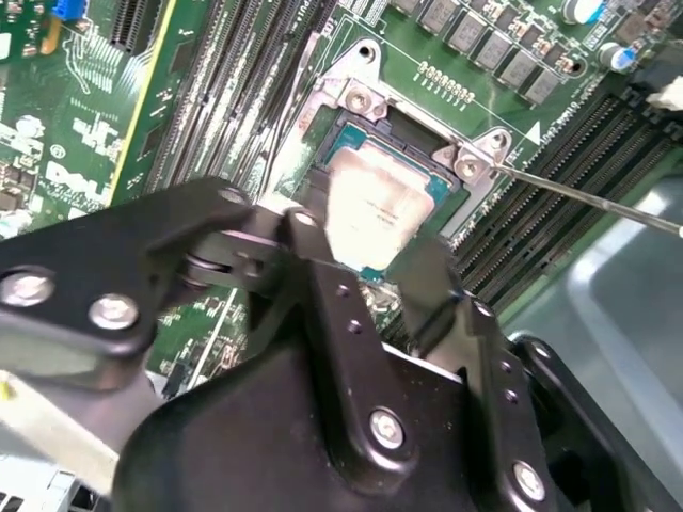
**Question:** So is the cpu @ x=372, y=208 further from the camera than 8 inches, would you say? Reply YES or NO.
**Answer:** NO

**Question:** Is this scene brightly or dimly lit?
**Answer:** Brightly lit

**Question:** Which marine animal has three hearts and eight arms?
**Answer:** Octopus

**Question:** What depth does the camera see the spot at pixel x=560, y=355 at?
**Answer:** 6.6 inches

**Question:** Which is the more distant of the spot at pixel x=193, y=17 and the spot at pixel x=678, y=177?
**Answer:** the spot at pixel x=678, y=177

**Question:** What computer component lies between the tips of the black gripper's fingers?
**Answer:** A CPU (processor)

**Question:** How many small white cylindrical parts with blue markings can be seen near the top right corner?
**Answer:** Two

